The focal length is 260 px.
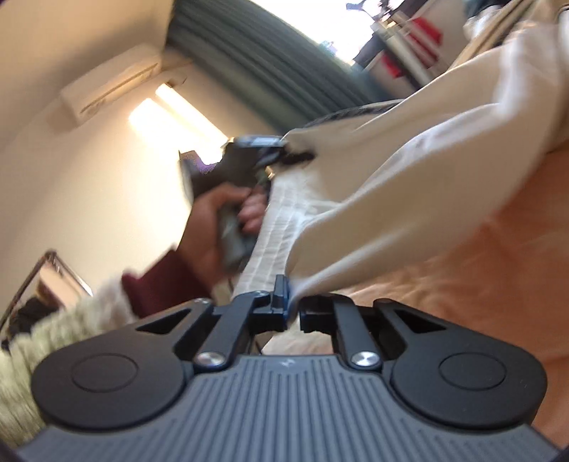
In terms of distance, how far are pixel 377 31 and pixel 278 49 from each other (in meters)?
1.169

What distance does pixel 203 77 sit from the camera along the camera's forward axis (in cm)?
201.9

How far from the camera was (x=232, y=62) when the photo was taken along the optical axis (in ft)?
6.180

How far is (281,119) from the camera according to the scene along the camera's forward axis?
1987 millimetres

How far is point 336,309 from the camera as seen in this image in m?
0.083

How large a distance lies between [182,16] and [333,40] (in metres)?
1.362

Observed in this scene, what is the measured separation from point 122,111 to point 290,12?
148.3 cm

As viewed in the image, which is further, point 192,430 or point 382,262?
point 382,262

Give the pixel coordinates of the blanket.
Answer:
[480,267]

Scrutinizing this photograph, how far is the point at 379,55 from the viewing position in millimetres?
1331

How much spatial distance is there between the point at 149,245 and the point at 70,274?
594mm

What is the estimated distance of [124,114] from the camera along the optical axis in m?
1.631

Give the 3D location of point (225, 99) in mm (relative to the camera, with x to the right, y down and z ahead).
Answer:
(-545, -1050, 2041)

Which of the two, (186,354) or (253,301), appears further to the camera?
(253,301)

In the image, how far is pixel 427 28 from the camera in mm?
967

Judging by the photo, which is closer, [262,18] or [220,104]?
[262,18]

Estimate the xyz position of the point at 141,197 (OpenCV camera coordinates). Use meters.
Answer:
(-0.978, -0.164, 1.546)

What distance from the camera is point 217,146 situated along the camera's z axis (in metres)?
1.871
